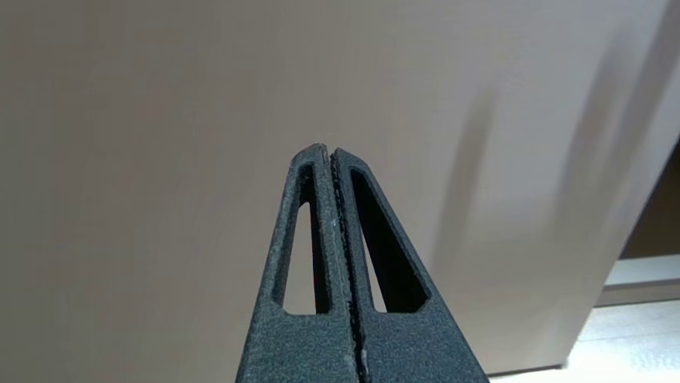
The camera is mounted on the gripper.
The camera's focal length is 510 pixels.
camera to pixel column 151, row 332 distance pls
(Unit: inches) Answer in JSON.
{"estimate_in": 25.1}

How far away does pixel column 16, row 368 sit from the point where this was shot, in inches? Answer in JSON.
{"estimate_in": 25.4}

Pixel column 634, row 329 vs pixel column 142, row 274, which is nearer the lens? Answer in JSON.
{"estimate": "pixel column 142, row 274"}

